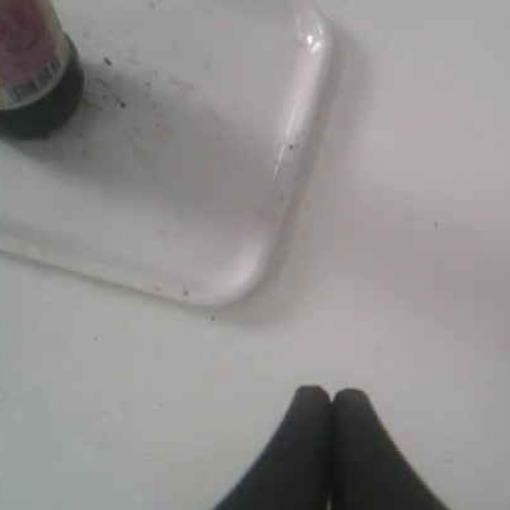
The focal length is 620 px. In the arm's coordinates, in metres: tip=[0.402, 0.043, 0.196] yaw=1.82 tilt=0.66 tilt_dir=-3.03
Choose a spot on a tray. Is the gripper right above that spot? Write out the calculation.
Tray: pixel (184, 188)
Spot straight below the gripper: (276, 452)
Gap right in the image ≈ -0.054 m
Gap up in the image ≈ 0.135 m
Image right, in the arm's axes = (cos(yaw), sin(yaw)) = (cos(1.82), sin(1.82)) = (-0.247, 0.969)
Image up, in the arm's axes = (-sin(yaw), cos(yaw)) = (-0.969, -0.247)
Move = gap right × image right + gap up × image up = -0.054 × (-0.247, 0.969) + 0.135 × (-0.969, -0.247) = (-0.117, -0.086) m
Goal = tip + move = (0.402, 0.043) + (-0.117, -0.086) = (0.285, -0.043) m
Length of the move = √((-0.117)² + (-0.086)²) = 0.145 m
Lined up (within 0.02 m)? 0.145 ≥ 0.02, so no
